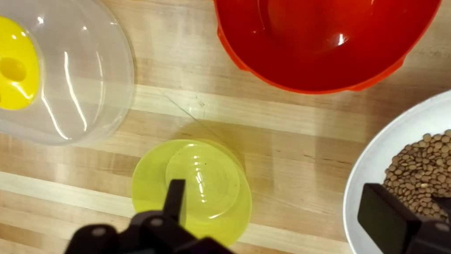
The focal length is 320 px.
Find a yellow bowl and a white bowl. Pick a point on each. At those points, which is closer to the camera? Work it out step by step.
Yellow bowl: at (206, 173), depth ≈ 34.5 cm
White bowl: at (450, 111), depth ≈ 25.0 cm
Depths: 25.0 < 34.5
Answer: white bowl
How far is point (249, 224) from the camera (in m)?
0.353
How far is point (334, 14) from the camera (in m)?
0.269
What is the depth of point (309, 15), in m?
0.273
